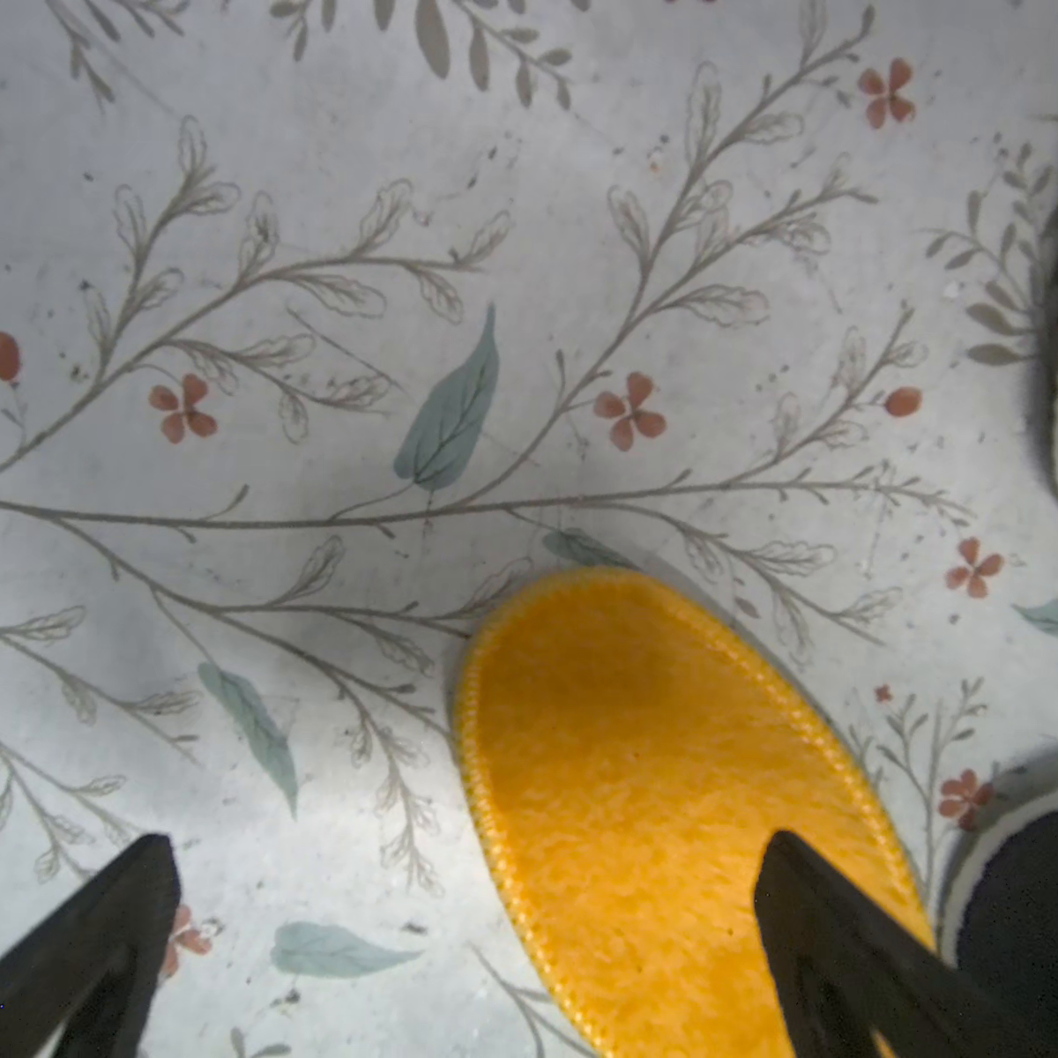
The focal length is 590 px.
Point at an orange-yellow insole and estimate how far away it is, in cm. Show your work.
Pixel: (643, 747)
Edge pixels: (508, 908), (826, 726)
Size in the image = sqrt((826 - 508)**2 + (908 - 726)**2) = 366 px
Actual size ~ 7.6 cm
Depth = focal length * actual size / size in the image = 590 * 7.6 / 366 = 12.3 cm
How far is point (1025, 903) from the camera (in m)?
0.13
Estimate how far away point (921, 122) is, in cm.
11.7
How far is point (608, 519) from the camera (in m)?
0.12
